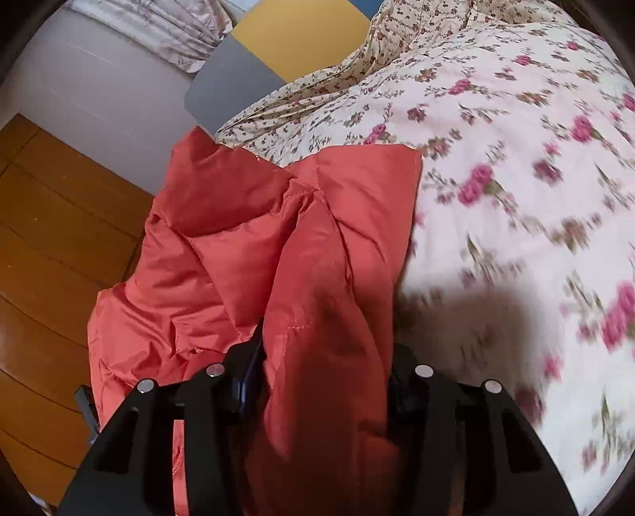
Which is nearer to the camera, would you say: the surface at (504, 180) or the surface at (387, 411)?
the surface at (387, 411)
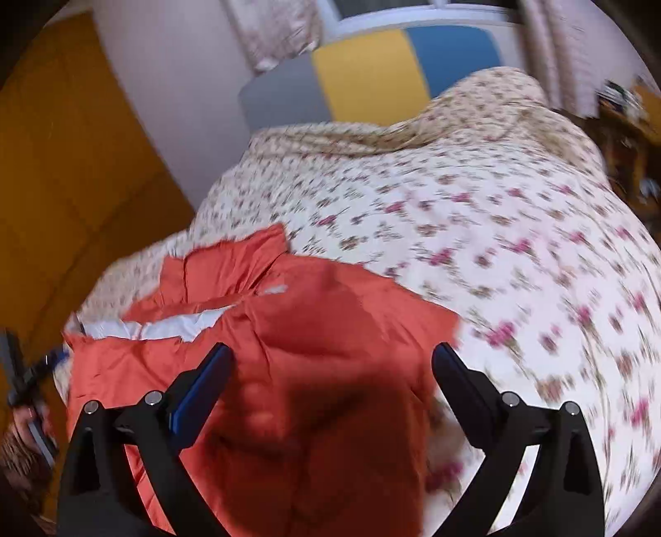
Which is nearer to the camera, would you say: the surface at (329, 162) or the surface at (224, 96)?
the surface at (329, 162)
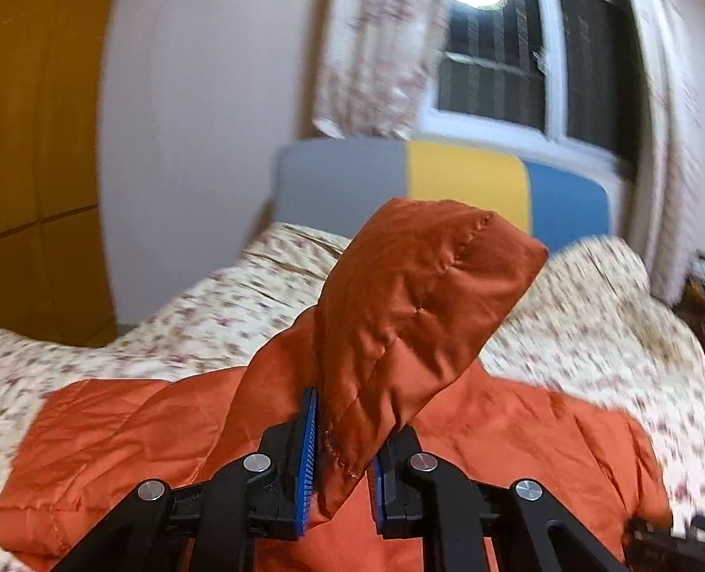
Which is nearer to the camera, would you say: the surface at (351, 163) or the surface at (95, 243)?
the surface at (351, 163)
